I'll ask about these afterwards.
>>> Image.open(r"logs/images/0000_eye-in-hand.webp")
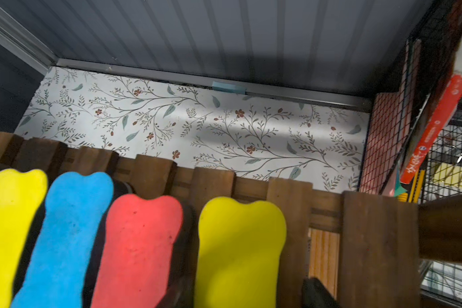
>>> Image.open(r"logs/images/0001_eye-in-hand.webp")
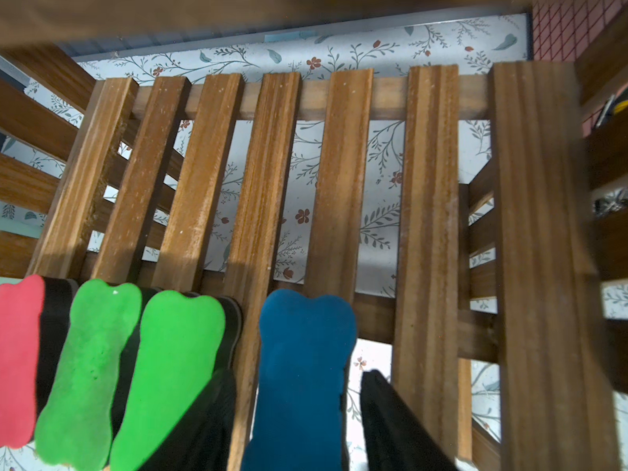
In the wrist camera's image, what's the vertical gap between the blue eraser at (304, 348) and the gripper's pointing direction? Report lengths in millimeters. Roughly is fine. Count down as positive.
-14
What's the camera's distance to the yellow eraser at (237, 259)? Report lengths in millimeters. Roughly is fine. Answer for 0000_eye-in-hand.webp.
90
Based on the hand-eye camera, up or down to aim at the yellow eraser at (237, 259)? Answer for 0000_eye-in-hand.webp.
up
